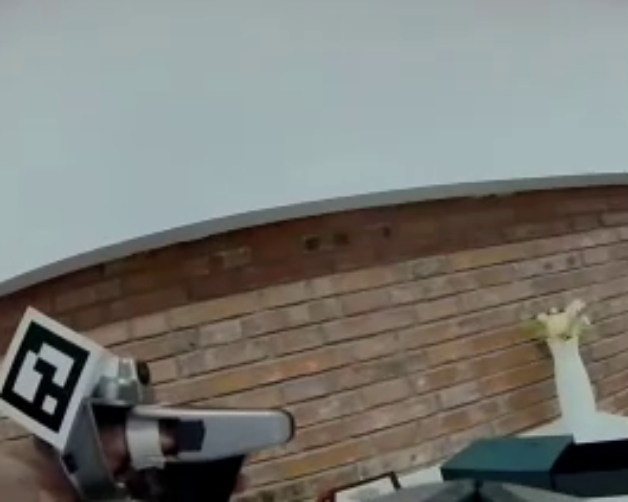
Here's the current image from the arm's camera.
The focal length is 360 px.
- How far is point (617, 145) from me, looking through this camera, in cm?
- 81.4cm
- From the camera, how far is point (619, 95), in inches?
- 34.1in
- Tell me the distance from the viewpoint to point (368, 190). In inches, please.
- 33.2in
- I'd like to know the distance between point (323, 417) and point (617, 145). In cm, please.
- 116.5cm
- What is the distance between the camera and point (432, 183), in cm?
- 83.2cm
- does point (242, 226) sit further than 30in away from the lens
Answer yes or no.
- yes
